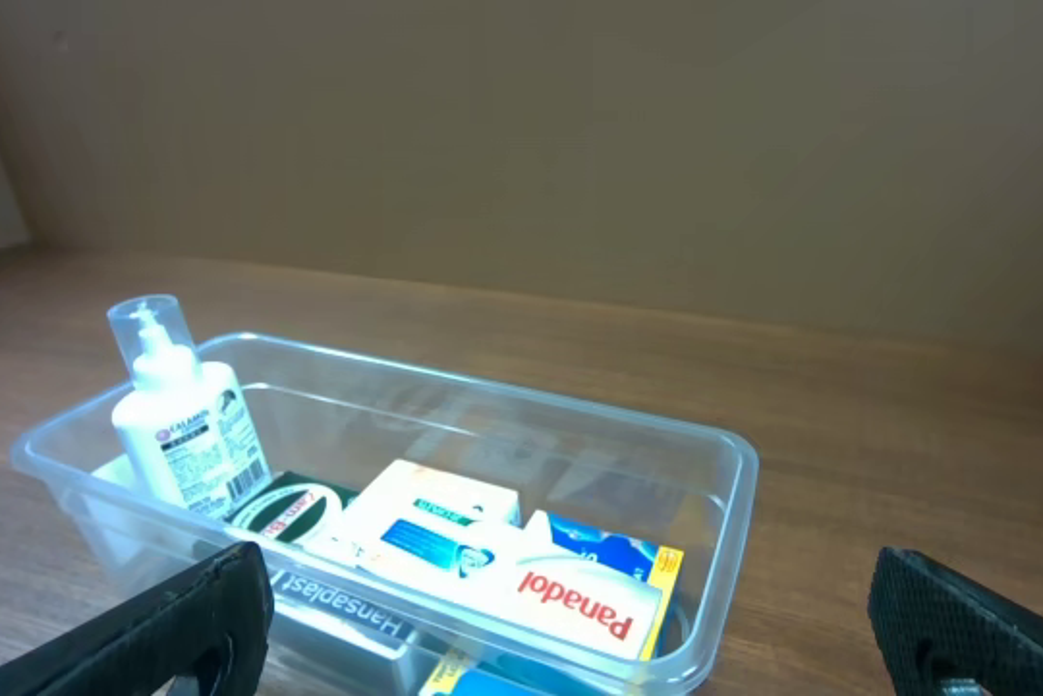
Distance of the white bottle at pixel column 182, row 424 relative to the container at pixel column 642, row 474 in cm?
A string stretched from the container at pixel column 642, row 474 to the white bottle at pixel column 182, row 424 would measure 22.9 centimeters.
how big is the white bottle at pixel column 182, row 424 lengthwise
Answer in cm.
The true length of the white bottle at pixel column 182, row 424, not its pixel size, is 11.9 centimeters.
